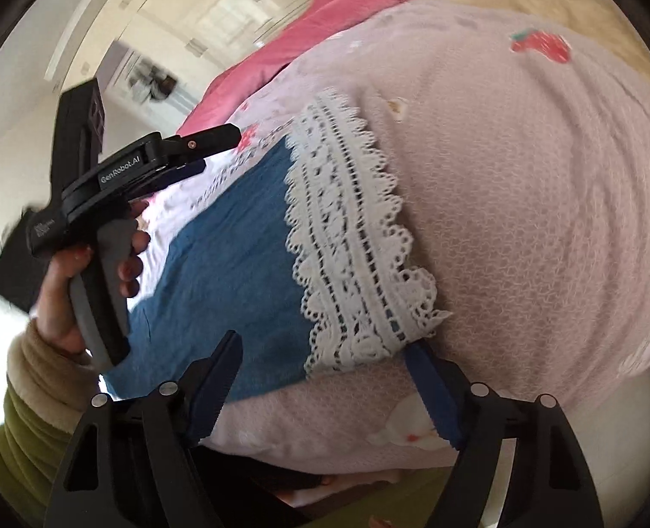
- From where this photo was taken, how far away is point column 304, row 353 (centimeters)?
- about 12.5 centimeters
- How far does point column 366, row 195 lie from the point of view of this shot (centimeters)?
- about 11.8 centimeters
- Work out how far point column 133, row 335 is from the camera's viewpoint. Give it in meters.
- about 0.325 meters
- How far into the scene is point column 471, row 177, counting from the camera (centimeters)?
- about 10.4 centimeters
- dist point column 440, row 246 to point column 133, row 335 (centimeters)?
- about 43.3 centimeters
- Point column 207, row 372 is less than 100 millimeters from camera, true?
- yes
